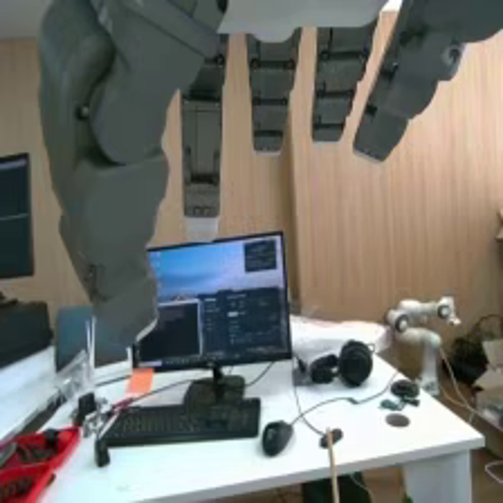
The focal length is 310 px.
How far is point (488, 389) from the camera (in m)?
1.94
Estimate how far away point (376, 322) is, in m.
2.70
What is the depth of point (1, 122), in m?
2.66
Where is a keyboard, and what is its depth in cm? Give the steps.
Location: (133, 427)
Edge pixels: (110, 428), (258, 419)
Size in the image = √((258 - 110)² + (428 - 419)²) = 148 px
Actual size ≈ 43.1 cm
Depth = focal length · actual size / size in the image = 310 · 43.1 / 148 = 90.3 cm
